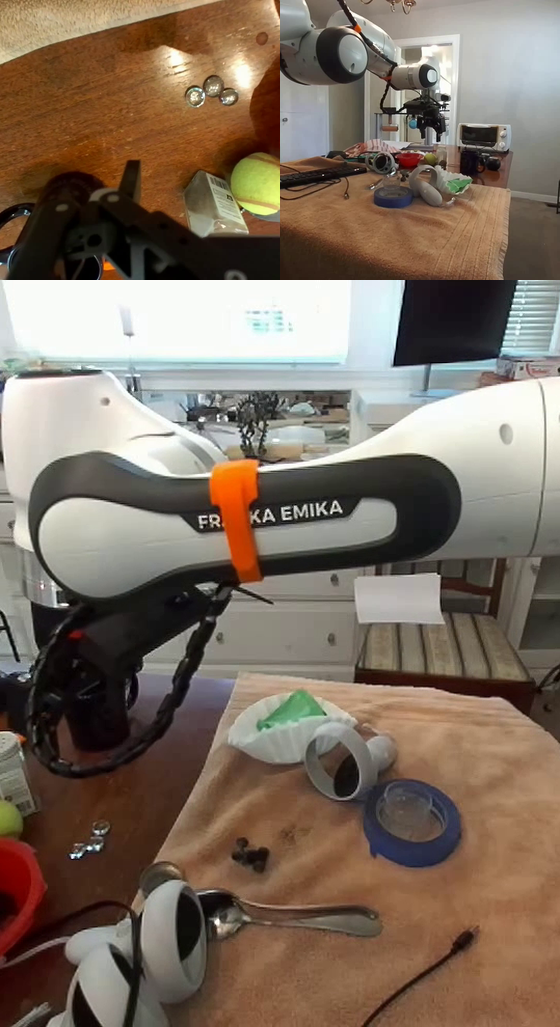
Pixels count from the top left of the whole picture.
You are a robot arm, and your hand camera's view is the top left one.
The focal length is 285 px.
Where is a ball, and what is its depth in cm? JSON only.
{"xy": [261, 181], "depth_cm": 27.4}
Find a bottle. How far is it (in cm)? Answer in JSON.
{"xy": [216, 207], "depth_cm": 27.4}
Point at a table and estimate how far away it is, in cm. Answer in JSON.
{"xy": [125, 128], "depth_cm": 29.8}
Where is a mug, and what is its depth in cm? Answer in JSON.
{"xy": [72, 185], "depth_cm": 29.4}
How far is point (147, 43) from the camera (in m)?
0.260
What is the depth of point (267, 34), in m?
0.264
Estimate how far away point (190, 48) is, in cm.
26.5
